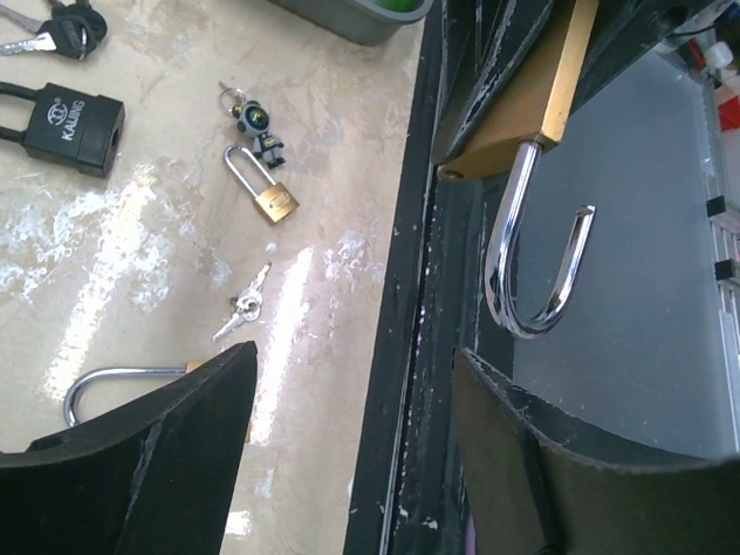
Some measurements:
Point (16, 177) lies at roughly 310 millimeters from the camera.
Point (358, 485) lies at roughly 360 millimeters from the camera.
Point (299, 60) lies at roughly 444 millimeters from the camera.
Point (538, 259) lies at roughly 511 millimeters from the camera.
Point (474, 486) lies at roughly 114 millimeters from the camera.
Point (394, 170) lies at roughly 462 millimeters from the camera.
